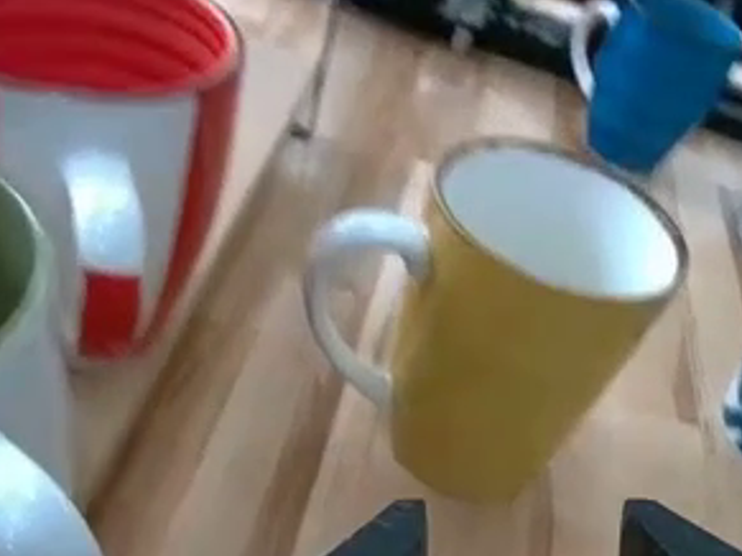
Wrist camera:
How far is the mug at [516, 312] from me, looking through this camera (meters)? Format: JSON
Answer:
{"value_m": 0.26}
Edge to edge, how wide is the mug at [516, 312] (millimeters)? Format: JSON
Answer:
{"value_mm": 103}
